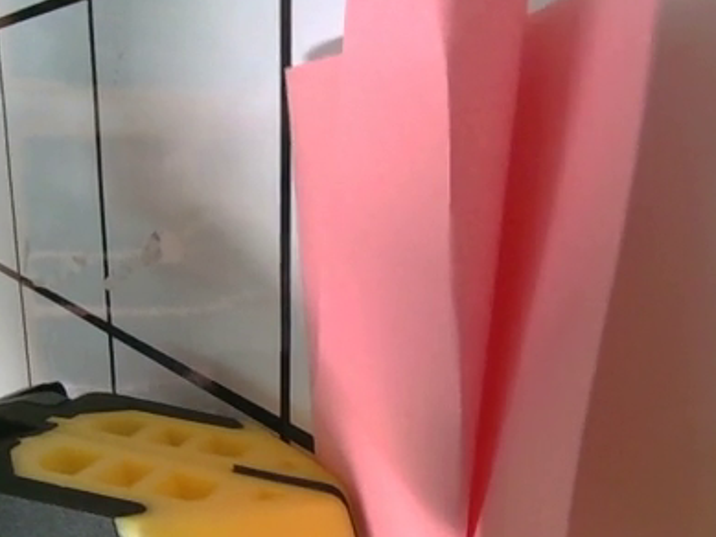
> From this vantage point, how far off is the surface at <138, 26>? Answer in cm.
Approx. 19.1 cm.
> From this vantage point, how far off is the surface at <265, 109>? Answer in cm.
Approx. 15.0 cm.
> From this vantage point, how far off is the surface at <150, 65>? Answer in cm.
Approx. 18.8 cm.
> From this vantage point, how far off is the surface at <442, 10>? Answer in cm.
Approx. 8.9 cm.
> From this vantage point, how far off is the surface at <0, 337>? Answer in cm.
Approx. 34.4 cm.
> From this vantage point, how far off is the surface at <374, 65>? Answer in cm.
Approx. 10.3 cm.
